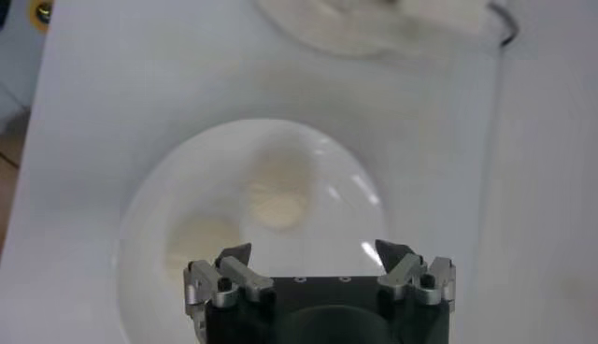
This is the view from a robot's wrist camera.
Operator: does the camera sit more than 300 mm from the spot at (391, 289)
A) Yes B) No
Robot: B
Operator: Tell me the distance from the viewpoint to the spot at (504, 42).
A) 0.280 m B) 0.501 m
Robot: B
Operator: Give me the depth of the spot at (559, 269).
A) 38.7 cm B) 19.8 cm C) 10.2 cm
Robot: A
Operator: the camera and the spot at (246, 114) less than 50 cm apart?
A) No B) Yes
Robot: B
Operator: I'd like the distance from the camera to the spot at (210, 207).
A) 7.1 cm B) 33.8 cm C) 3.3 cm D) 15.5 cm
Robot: B
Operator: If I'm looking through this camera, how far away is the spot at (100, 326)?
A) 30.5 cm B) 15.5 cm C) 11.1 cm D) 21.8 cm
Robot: A
